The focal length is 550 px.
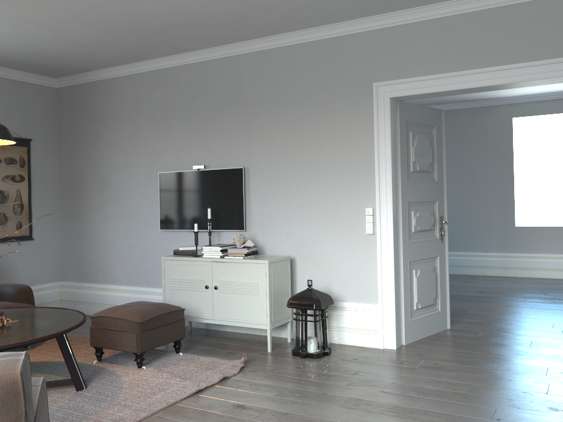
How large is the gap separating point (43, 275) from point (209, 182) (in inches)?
96.9

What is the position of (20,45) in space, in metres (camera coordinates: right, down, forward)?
(-2.41, -1.53, 5.05)

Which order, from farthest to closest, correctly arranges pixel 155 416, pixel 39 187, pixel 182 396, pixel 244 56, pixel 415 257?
pixel 39 187 → pixel 244 56 → pixel 415 257 → pixel 182 396 → pixel 155 416

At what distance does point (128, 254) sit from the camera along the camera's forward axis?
599 centimetres

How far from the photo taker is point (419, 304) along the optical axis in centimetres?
479

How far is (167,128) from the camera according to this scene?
5.67 metres

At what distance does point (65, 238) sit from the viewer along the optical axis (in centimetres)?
649

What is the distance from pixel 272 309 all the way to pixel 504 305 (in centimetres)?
307

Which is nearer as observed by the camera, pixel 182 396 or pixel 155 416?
pixel 155 416

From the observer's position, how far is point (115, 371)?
4093 mm

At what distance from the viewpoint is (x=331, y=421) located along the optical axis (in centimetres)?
308

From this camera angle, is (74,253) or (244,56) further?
(74,253)

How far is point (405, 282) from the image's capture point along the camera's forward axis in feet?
15.2

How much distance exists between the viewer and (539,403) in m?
3.27

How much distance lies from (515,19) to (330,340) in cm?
295

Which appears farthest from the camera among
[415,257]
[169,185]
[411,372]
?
[169,185]

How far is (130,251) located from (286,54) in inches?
107

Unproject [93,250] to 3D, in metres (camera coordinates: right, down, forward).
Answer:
(-2.15, 0.45, 6.26)

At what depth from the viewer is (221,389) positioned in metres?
3.66

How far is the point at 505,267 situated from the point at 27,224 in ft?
22.0

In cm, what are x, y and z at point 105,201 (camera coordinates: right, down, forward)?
(-197, -11, 615)

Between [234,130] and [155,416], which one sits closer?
[155,416]

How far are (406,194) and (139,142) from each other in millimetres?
2911
